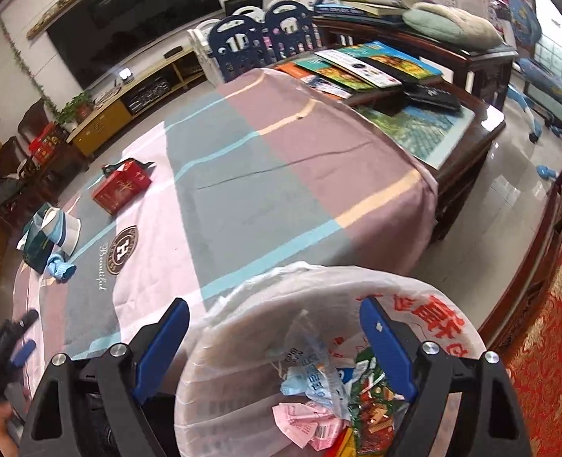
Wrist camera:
If I'm looking through this camera, how far away is the spot at (168, 59)?
=> about 164.9 cm
Give the pixel coordinates of a red box. It may not be in the frame, in which case answer "unknown".
=> (121, 186)
What's the straight distance from the white plastic bag at (417, 286) over to the spot at (95, 306)? It may not be in the frame, in which case answer "unknown".
=> about 39.4 cm
How far is the spot at (225, 384) from the spot at (121, 176)?
=> about 34.1 cm
